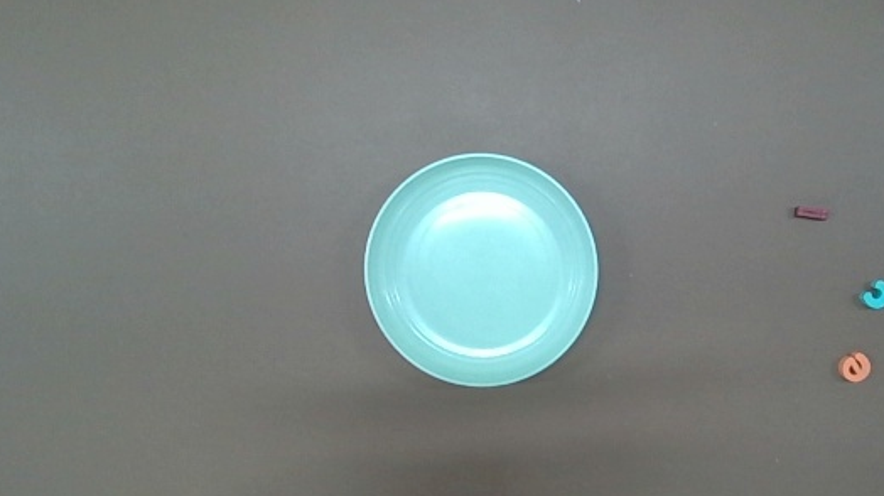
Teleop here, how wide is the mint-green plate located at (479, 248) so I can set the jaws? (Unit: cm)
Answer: I'd say 19.6 centimeters.
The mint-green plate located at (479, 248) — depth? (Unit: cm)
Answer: About 57.0 centimeters.
